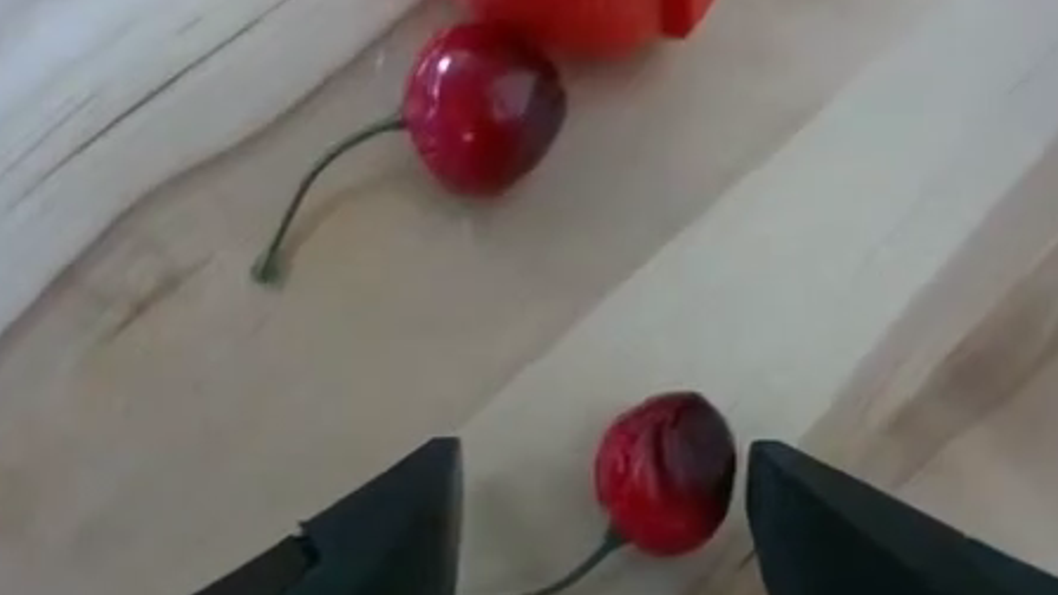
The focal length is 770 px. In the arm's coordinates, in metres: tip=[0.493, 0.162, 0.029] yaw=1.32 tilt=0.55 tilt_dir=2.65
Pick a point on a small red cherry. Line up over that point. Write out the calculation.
Small red cherry: at (664, 459)
Where the gripper would land: (608, 471)
Error right in the picture: about 0.006 m
Error up in the picture: about 0.001 m
Picture right, in the arm's axes = (cos(yaw), sin(yaw)) = (cos(1.32), sin(1.32)) = (0.248, 0.969)
Picture up, in the arm's axes = (-sin(yaw), cos(yaw)) = (-0.969, 0.248)
Move = error right * picture right + error up * picture up = 0.006 * (0.248, 0.969) + 0.001 * (-0.969, 0.248) = (0.001, 0.006) m
Target = tip + move = (0.493, 0.162) + (0.001, 0.006) = (0.494, 0.168) m
Length of the move = sqrt(0.001^2 + 0.006^2) = 0.006 m
Already lined up (within 0.02 m)? 0.006 < 0.02, so yes
